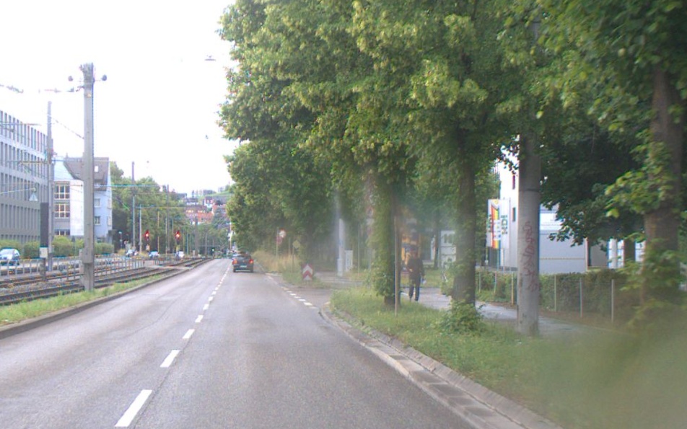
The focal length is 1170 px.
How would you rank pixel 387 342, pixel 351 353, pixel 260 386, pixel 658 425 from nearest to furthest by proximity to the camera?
pixel 658 425 → pixel 260 386 → pixel 351 353 → pixel 387 342

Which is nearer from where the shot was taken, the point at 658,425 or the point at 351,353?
the point at 658,425

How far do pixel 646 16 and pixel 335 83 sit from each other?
947 cm

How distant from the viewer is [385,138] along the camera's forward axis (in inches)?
1071

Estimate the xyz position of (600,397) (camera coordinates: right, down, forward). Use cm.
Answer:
(239, 163, 1097)

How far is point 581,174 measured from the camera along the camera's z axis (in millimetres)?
30988

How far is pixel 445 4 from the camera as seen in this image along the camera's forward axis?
1926 cm

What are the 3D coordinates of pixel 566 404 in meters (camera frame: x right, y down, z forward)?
(1.91, 1.55, 10.07)

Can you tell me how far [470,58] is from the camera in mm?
19744

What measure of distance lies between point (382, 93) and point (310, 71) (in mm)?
1975

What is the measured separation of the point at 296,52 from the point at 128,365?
666 centimetres

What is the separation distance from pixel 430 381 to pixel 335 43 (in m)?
7.61

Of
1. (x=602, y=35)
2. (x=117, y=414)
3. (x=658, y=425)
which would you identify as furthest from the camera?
(x=117, y=414)

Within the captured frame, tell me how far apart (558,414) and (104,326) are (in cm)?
1643

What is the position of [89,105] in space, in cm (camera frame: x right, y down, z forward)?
(-884, -363, 4036)

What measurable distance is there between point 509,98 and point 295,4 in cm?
434

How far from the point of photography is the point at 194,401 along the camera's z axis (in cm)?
1258

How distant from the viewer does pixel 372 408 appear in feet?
40.3

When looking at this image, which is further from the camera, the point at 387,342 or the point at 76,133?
the point at 76,133

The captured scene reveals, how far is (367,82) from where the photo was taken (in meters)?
19.4

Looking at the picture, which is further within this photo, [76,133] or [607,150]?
[76,133]

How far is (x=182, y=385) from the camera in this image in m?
14.1

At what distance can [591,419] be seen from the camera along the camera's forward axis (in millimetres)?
9334
